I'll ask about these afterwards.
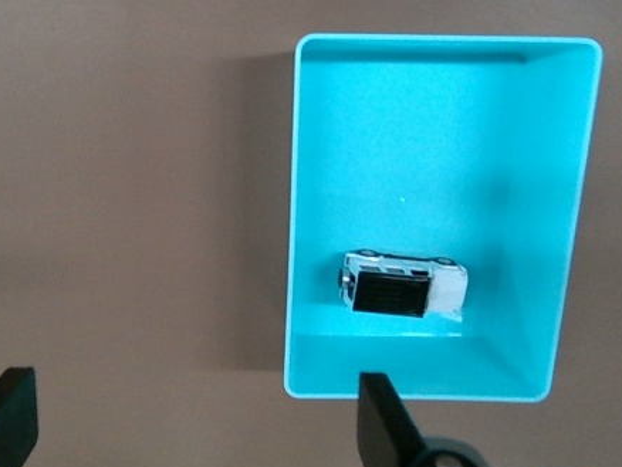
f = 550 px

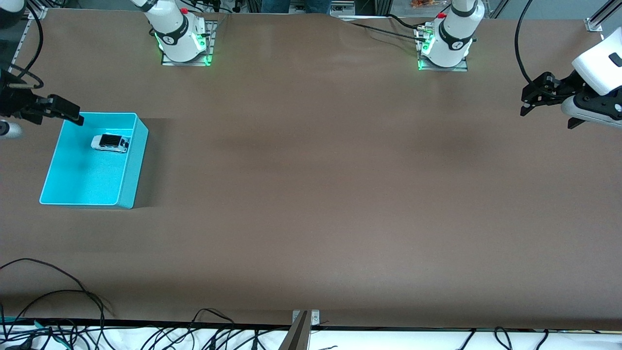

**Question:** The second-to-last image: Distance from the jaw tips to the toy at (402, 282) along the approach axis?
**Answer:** 0.333 m

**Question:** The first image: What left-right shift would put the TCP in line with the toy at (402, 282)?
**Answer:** 0.165 m to the right

